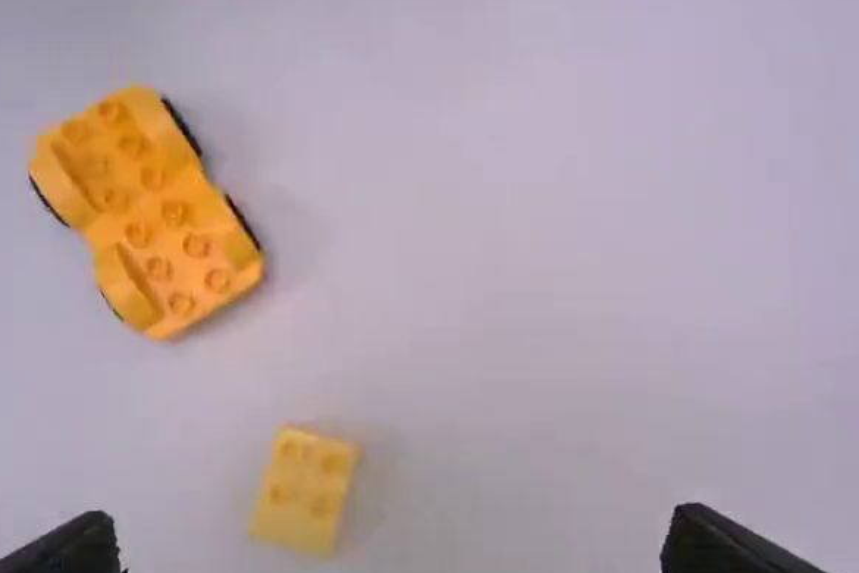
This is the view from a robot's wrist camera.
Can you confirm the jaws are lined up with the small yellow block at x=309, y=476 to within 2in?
nope
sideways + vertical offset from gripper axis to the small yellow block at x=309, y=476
Go 1in left and 3in down.
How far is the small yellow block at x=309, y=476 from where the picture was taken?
Roughly 8in from the viewpoint.
